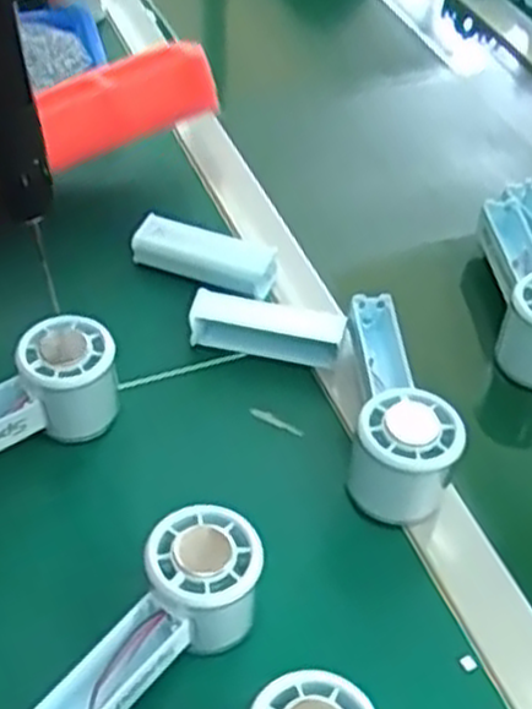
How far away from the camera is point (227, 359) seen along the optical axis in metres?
0.624

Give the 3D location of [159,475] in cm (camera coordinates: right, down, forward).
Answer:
(-6.7, 7.7, 57.9)

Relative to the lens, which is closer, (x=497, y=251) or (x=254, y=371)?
(x=254, y=371)

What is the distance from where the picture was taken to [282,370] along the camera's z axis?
24.75 inches

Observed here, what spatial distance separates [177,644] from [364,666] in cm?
10.4

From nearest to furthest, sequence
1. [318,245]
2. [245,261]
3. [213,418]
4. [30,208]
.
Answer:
1. [30,208]
2. [213,418]
3. [245,261]
4. [318,245]

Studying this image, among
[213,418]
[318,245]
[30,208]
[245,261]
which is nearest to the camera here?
[30,208]

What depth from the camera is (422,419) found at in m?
0.516

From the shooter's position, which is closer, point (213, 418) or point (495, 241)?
point (213, 418)

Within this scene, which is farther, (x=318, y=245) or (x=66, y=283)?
(x=318, y=245)

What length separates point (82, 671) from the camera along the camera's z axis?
1.408 ft

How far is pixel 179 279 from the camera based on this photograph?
26.32 inches

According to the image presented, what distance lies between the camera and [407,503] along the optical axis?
1.693ft

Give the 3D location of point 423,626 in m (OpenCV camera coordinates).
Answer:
(0.084, 0.146, 0.494)

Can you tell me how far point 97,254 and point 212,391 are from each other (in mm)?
170

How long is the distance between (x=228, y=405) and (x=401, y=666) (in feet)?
0.661

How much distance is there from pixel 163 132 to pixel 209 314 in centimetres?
15.9

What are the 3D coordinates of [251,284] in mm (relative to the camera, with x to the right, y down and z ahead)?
(-10, -48, 658)

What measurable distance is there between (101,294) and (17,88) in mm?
251

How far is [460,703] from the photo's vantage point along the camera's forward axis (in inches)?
18.40

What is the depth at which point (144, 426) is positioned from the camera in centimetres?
59.4

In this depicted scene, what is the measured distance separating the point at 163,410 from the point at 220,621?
0.174 metres

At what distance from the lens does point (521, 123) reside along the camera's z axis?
100.1 centimetres
